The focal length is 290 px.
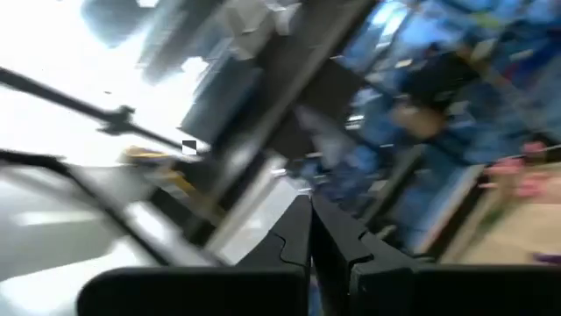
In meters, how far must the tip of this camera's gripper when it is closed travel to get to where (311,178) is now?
3.58

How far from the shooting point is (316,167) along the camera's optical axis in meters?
3.59

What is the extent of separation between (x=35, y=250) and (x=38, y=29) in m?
1.65

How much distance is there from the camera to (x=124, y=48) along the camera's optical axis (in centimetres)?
278.9

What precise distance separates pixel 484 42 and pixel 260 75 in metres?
2.53

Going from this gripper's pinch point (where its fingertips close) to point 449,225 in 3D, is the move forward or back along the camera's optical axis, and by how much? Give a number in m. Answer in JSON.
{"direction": "forward", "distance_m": 0.628}

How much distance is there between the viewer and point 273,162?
12.405 ft

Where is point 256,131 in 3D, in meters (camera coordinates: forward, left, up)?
(3.832, 0.390, 0.358)

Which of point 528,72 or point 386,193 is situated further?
point 528,72

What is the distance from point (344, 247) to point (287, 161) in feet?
12.14

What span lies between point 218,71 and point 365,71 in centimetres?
191.6

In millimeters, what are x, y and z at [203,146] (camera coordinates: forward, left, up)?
(3730, 1069, 154)

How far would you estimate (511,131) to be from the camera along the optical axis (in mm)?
2943

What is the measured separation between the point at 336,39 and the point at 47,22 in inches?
120.83

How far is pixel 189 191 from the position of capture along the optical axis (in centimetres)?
382.7

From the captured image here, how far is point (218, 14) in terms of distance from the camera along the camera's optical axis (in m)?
3.29

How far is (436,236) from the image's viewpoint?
755mm

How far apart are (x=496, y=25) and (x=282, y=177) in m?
2.61

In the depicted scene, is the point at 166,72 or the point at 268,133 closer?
the point at 166,72

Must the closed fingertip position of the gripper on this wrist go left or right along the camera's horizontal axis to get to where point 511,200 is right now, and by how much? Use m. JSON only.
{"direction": "right", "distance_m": 0.444}

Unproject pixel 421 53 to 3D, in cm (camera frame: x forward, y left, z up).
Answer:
(224.2, -107.2, 82.8)

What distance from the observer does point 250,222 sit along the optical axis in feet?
10.51

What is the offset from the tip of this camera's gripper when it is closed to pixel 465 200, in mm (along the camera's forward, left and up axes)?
(635, -463, -93)

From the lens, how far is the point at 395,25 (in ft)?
12.36

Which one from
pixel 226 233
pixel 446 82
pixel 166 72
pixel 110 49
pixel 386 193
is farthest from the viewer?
pixel 226 233

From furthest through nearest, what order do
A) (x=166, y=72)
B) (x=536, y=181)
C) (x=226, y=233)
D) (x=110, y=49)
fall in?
1. (x=226, y=233)
2. (x=166, y=72)
3. (x=110, y=49)
4. (x=536, y=181)

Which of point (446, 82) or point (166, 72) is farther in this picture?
point (166, 72)
